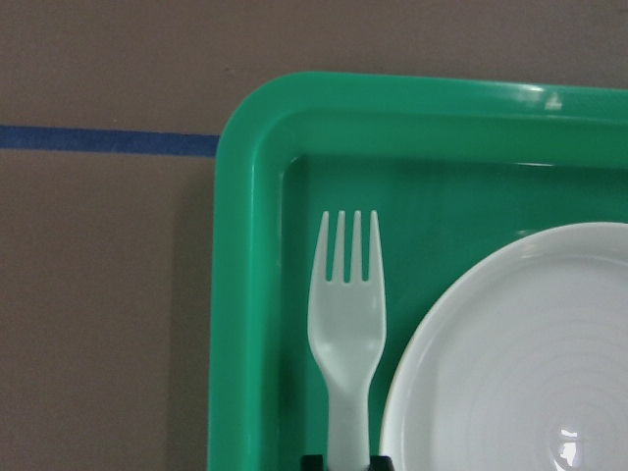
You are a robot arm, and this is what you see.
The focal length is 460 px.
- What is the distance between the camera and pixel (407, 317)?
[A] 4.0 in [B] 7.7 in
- B
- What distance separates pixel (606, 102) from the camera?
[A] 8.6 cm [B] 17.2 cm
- B
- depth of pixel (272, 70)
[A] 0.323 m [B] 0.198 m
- B
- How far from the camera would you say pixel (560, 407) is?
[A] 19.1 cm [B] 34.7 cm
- A
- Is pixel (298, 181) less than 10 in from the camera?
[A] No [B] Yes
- B
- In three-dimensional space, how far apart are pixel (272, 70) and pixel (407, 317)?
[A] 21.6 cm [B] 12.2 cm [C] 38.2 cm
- B
